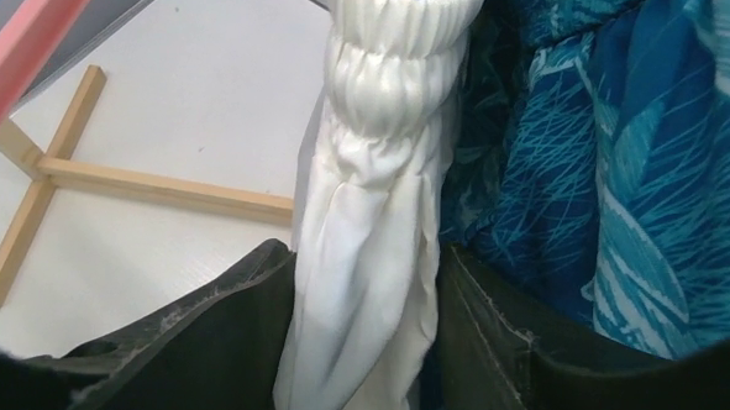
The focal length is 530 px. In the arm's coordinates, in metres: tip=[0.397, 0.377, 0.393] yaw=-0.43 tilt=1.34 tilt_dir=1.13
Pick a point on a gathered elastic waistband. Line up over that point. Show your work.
Gathered elastic waistband: at (395, 47)
Where the gripper would land: (361, 244)
Offset right in the image ≈ 0.003 m
Offset up in the image ≈ 0.015 m
Image right, in the arm's axes = (cos(yaw), sin(yaw)) = (cos(-0.43), sin(-0.43)) = (0.909, -0.417)
Image up, in the arm's axes = (-sin(yaw), cos(yaw)) = (0.417, 0.909)
Move = offset right * image right + offset up * image up = 0.003 * (0.909, -0.417) + 0.015 * (0.417, 0.909) = (0.009, 0.012) m
New position = tip + move = (0.397, 0.377) + (0.009, 0.012) = (0.406, 0.389) m
Distance to move = sqrt(0.009^2 + 0.012^2) = 0.015 m
Lined up to begin with (within 0.02 m)? 0.015 < 0.02, so yes
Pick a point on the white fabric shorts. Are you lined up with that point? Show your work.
White fabric shorts: at (371, 205)
Where the gripper would land: (361, 244)
Offset right in the image ≈ 0.000 m
Offset up in the image ≈ -0.009 m, ignoring height (the point only appears above the landing spot because of the viewpoint)
Image right, in the arm's axes = (cos(yaw), sin(yaw)) = (cos(-0.43), sin(-0.43)) = (0.909, -0.417)
Image up, in the arm's axes = (-sin(yaw), cos(yaw)) = (0.417, 0.909)
Move = offset right * image right + offset up * image up = 0.000 * (0.909, -0.417) + (-0.009) * (0.417, 0.909) = (-0.004, -0.008) m
New position = tip + move = (0.397, 0.377) + (-0.004, -0.008) = (0.393, 0.369) m
Distance to move = sqrt((-0.004)^2 + (-0.008)^2) = 0.009 m
Lined up (within 0.02 m)? 0.009 < 0.02, so yes
